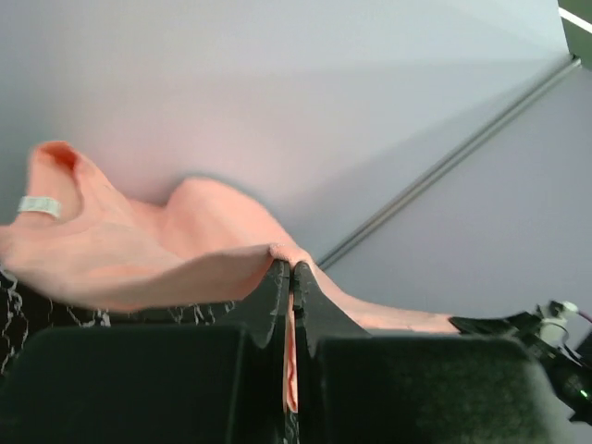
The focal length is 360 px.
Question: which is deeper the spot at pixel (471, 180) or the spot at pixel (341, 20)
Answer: spot at pixel (471, 180)

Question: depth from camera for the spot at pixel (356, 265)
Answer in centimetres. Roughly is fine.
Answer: 107

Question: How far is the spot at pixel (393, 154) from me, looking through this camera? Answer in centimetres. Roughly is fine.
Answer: 84

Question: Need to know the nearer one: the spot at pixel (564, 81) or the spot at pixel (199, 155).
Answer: spot at pixel (199, 155)

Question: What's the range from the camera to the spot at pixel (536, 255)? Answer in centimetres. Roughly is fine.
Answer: 80

